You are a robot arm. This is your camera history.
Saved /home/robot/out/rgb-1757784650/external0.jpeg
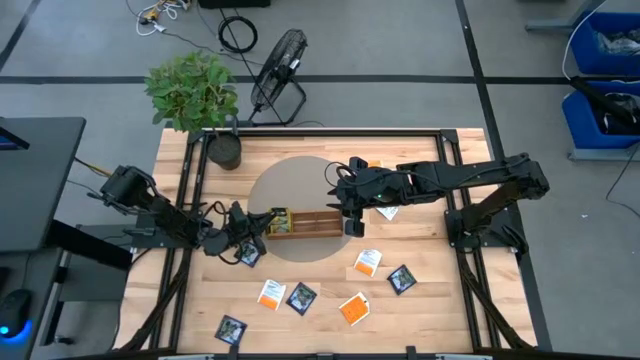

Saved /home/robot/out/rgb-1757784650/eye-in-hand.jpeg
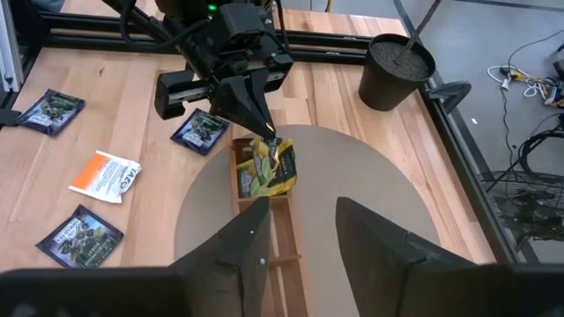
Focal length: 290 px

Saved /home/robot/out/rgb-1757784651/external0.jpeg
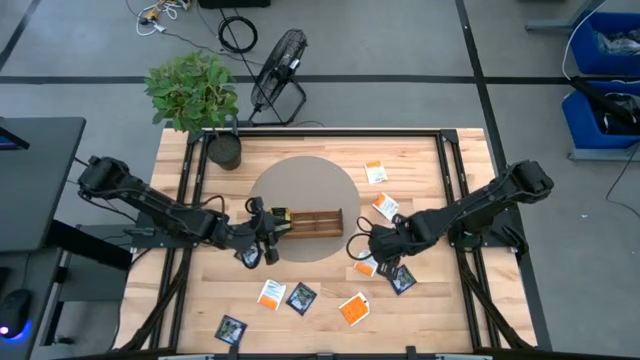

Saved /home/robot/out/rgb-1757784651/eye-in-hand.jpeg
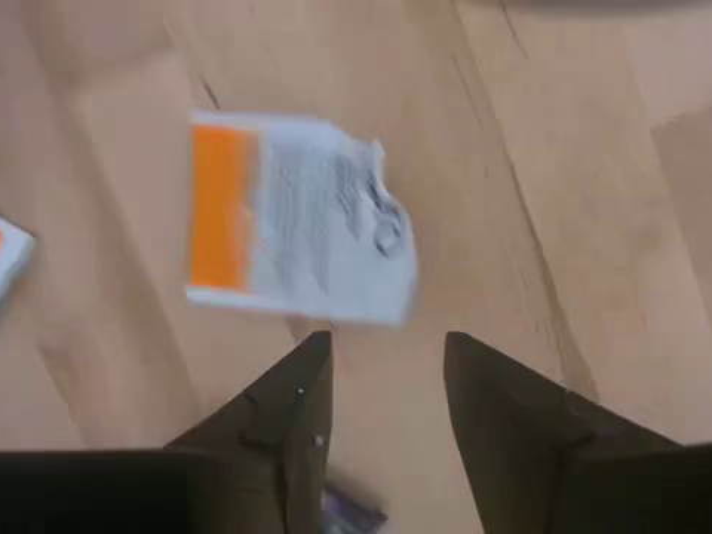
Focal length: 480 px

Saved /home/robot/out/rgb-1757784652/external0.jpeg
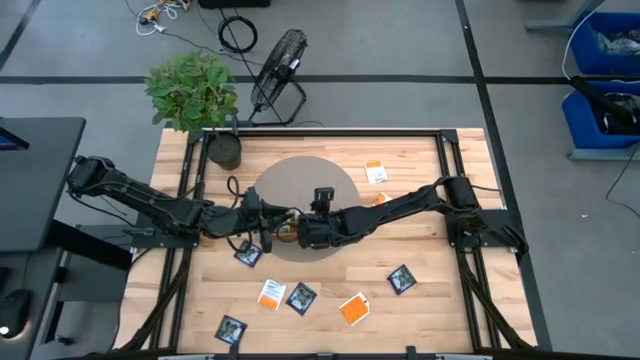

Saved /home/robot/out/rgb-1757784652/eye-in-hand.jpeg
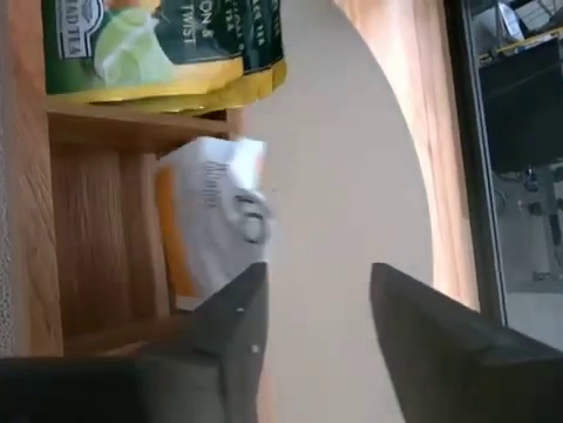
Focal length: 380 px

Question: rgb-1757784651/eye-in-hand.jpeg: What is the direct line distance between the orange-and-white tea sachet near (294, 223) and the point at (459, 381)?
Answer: about 8.5 centimeters

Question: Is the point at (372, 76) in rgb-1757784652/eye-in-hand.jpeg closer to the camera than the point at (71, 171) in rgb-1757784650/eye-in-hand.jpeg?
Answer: yes

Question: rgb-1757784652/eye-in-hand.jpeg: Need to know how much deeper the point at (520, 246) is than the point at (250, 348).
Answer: about 251.5 centimeters

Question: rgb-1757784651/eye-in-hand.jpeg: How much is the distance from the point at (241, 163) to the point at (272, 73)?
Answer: about 3.2 centimeters

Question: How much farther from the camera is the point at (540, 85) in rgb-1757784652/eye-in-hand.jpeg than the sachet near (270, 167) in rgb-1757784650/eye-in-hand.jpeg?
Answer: 155.6 centimeters

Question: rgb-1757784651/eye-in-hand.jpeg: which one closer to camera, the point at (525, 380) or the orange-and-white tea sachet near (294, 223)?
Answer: the point at (525, 380)

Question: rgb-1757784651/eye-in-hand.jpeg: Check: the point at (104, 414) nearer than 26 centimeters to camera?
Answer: yes

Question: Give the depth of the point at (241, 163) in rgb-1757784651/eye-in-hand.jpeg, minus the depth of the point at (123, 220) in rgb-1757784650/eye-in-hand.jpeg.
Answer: -21.0 centimeters

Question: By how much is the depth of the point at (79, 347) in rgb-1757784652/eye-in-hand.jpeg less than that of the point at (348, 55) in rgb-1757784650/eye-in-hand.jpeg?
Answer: 46.7 centimeters

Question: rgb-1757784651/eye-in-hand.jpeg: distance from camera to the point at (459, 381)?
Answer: about 9.5 centimeters

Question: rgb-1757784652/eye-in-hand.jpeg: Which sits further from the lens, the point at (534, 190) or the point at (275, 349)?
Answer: the point at (534, 190)

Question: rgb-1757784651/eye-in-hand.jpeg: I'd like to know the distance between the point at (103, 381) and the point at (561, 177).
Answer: about 18.1 centimeters

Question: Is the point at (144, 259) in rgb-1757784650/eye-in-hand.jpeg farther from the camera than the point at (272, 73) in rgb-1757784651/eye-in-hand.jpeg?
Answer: yes

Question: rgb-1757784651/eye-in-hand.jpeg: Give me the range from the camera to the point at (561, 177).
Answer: about 16.3 centimeters

